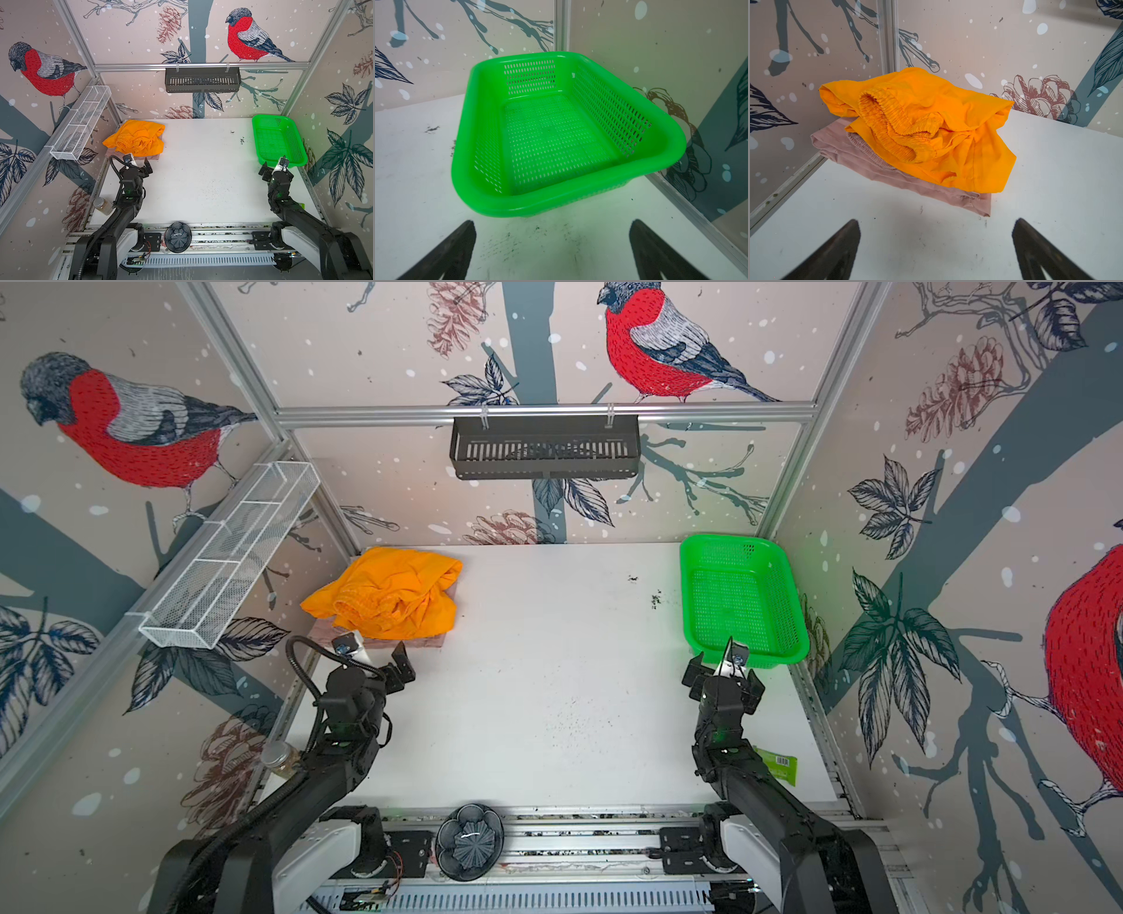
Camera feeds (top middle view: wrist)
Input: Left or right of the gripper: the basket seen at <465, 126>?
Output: left
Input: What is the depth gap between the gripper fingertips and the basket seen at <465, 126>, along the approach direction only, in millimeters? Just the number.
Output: 123
